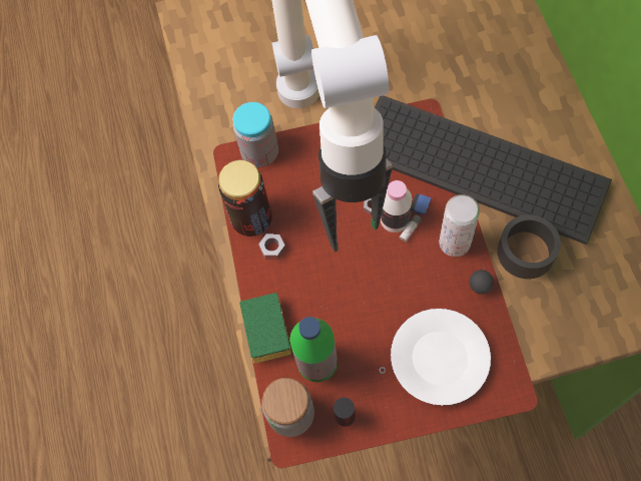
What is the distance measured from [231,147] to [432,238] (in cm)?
40.0

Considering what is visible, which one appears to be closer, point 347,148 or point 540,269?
point 347,148

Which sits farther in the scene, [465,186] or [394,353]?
[465,186]

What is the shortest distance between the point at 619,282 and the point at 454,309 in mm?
277

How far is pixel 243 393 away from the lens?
2.206 m

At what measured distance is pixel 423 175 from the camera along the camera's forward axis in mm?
1426

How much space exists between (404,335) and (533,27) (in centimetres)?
66.8

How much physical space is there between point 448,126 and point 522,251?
0.856 ft

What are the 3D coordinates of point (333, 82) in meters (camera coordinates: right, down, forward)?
(0.012, -0.155, 0.804)

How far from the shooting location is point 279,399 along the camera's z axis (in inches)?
47.28

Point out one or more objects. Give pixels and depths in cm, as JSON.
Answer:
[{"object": "ball", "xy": [481, 282], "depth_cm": 131.6}, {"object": "battery", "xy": [410, 227], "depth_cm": 138.7}, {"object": "can", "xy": [459, 224], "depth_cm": 125.8}, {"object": "plug", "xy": [421, 203], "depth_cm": 141.0}]

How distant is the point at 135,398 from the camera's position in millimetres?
2217

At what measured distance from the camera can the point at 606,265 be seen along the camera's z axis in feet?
4.457

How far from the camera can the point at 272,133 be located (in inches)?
55.13

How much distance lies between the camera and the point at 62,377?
88.68 inches

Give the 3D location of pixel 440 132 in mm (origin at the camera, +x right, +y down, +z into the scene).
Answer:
(213, -192, 1456)

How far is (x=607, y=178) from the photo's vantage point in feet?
4.606

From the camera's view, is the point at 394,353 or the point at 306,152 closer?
the point at 394,353
